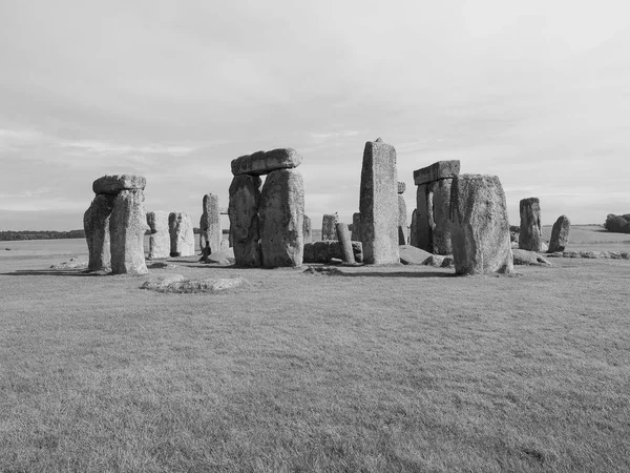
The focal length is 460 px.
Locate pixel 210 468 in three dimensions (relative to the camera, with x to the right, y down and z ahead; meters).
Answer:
(-0.57, 1.25, 2.49)

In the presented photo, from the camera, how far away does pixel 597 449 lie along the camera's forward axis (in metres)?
2.58

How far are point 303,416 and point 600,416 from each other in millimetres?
1922

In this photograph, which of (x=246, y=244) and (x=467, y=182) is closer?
(x=467, y=182)

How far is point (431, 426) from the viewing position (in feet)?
9.51

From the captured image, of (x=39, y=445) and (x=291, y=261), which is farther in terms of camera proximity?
(x=291, y=261)

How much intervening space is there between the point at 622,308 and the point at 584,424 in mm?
4240

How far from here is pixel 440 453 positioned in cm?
256

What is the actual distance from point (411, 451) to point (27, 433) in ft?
7.79

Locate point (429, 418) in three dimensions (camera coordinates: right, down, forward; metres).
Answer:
(0.75, 1.19, 2.99)

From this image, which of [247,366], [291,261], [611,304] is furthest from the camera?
[291,261]

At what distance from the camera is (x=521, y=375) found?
12.3ft

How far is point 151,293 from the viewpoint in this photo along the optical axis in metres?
8.47

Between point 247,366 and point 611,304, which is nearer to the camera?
point 247,366

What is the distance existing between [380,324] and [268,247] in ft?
29.3

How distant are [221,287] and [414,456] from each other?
6.41 metres

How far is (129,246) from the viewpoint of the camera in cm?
1193

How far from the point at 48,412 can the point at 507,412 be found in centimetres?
314

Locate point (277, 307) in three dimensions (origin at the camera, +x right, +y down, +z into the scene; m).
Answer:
(-0.55, 1.05, 6.80)

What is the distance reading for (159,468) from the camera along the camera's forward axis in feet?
8.18

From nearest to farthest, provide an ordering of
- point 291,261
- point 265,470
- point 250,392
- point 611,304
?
point 265,470, point 250,392, point 611,304, point 291,261

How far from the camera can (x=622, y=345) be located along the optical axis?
180 inches

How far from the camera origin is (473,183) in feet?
32.9
